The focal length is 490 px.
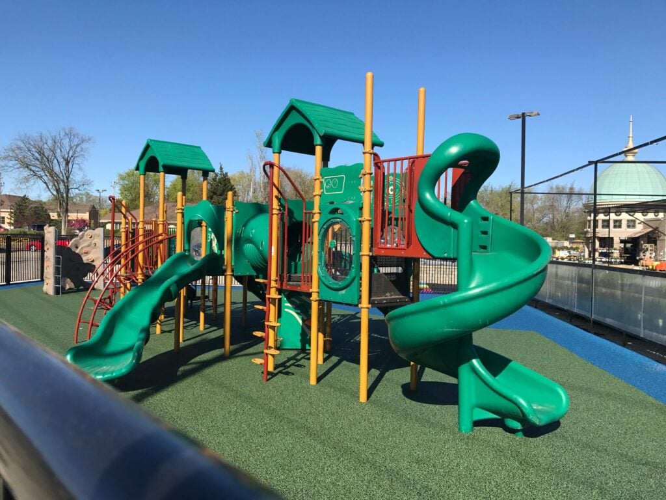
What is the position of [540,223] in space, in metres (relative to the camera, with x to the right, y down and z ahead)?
(25.54, -3.25, 60.69)

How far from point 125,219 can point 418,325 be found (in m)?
8.88

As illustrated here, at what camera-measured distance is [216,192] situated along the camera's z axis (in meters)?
46.2

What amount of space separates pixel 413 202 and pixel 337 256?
1.76 meters

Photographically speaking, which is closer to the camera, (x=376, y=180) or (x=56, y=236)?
(x=376, y=180)

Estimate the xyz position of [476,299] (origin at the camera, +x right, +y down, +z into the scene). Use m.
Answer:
(1.44, 0.50, 4.94)

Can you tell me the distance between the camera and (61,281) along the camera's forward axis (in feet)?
54.7

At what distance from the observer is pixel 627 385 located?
759 cm

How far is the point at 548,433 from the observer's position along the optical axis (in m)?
5.61

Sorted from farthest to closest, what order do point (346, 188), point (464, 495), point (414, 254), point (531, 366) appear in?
point (531, 366) > point (346, 188) > point (414, 254) > point (464, 495)

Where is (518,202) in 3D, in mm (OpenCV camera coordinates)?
(24523, -6313, 65000)

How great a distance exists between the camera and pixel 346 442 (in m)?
5.26

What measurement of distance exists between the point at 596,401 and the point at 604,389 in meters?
0.67

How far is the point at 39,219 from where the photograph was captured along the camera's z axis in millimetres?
72875

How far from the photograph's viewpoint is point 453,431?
18.4 ft

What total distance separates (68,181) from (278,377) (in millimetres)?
51709

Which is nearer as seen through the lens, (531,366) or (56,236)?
(531,366)

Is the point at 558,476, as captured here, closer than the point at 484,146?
Yes

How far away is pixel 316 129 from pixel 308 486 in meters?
4.88

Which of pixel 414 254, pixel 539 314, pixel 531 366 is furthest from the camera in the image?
pixel 539 314

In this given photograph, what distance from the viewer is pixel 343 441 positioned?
5.30m

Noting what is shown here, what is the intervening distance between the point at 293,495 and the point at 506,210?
62636 millimetres

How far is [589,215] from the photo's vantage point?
21188 millimetres
